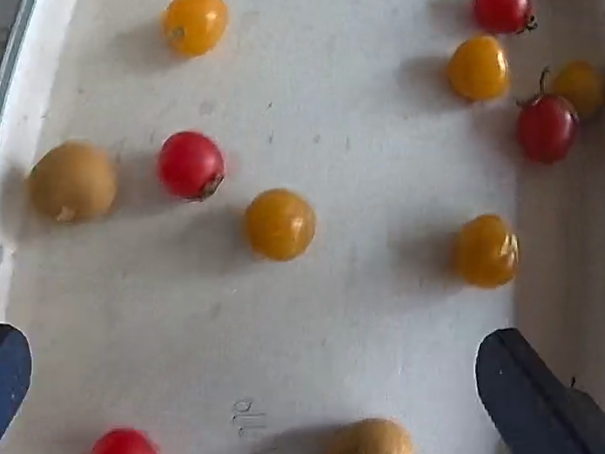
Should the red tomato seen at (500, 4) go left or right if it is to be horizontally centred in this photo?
left
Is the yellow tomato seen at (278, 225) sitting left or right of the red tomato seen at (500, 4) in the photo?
left
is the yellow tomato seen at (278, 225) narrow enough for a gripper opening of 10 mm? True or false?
false
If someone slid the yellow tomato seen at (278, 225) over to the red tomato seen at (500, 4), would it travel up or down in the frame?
up
